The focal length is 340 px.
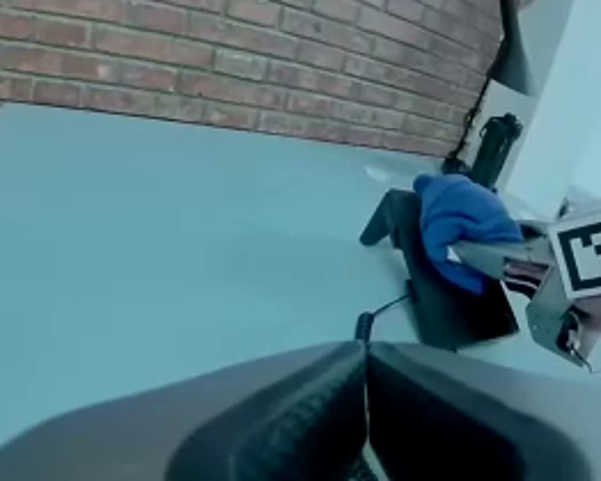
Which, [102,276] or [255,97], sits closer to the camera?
[102,276]

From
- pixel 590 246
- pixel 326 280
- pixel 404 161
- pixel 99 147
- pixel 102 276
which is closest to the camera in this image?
pixel 590 246

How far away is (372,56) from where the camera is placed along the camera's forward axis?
0.750 m

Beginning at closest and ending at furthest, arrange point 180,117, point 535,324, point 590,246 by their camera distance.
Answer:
point 590,246
point 535,324
point 180,117

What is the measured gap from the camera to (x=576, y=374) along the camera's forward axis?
12.90 inches

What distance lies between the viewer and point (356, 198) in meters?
0.605

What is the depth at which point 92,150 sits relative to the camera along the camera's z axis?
0.520 metres

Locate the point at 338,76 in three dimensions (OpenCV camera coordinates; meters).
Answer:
(0.081, -0.386, 0.757)

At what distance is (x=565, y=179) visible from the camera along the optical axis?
0.973 meters

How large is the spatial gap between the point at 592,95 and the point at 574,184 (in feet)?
2.049

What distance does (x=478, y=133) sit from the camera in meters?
0.860

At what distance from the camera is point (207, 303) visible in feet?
1.084

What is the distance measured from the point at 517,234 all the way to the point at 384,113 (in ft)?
2.124

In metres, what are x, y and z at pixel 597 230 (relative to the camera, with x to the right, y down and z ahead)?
(0.219, 0.002, 0.203)

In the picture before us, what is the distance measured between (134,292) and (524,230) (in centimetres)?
38.5

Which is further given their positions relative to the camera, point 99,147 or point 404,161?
point 404,161

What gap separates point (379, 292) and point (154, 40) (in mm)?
620

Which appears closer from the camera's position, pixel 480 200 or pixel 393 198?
pixel 480 200

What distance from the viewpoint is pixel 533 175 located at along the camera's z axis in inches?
35.77

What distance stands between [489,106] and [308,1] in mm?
583

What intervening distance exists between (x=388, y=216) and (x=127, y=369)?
299mm

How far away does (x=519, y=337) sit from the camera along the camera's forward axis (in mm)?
368

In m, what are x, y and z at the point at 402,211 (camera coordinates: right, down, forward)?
(0.118, -0.031, 0.391)
